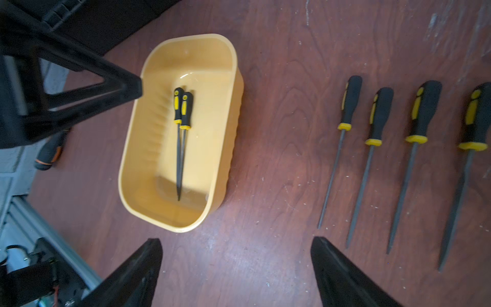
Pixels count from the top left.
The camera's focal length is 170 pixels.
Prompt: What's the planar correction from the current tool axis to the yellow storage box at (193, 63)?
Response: left by 0.077 meters, up by 0.081 meters

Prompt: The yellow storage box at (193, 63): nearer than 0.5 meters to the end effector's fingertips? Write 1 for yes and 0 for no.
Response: 1

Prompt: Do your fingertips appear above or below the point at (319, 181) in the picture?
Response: below

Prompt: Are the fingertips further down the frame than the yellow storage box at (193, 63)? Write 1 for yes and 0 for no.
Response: 1

